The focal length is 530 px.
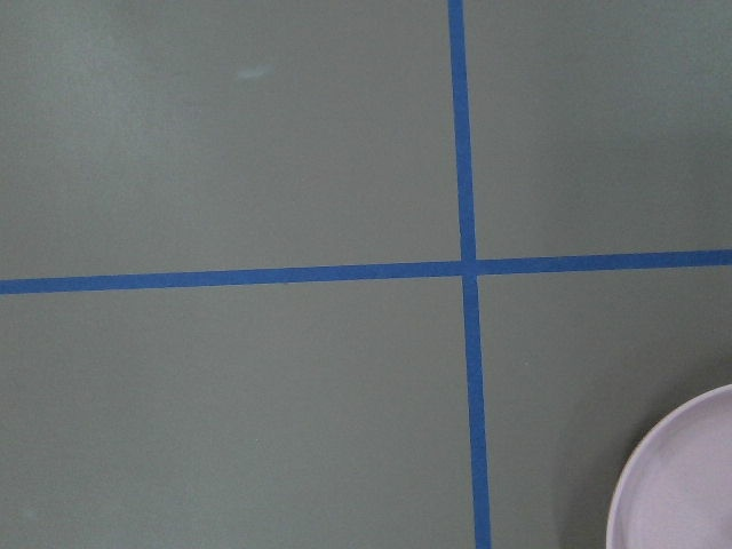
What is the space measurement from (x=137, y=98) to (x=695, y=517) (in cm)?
45.9

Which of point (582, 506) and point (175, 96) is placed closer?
point (582, 506)

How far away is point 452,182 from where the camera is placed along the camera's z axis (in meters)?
0.35

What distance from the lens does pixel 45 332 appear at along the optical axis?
0.37 m

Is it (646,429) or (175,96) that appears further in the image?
(175,96)

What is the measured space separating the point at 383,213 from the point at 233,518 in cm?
22.8

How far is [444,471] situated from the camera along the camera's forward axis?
0.35 metres

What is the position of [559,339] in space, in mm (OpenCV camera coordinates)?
(126, 41, 345)

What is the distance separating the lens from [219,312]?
0.36 m

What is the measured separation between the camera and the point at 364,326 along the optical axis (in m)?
0.35

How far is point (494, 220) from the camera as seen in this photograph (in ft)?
1.16

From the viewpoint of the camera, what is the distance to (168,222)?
1.204 ft

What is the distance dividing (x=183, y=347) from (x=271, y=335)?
0.201 ft

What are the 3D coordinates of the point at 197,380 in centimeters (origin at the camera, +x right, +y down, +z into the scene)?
(-11.5, 7.0, 36.1)

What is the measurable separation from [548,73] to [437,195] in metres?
0.11

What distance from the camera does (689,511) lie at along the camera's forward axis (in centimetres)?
32.8

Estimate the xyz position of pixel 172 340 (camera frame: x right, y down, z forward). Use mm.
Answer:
(-133, 43, 363)

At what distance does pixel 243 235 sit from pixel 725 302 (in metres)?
0.32

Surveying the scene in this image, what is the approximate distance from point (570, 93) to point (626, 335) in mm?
164

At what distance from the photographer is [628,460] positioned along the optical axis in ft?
1.11
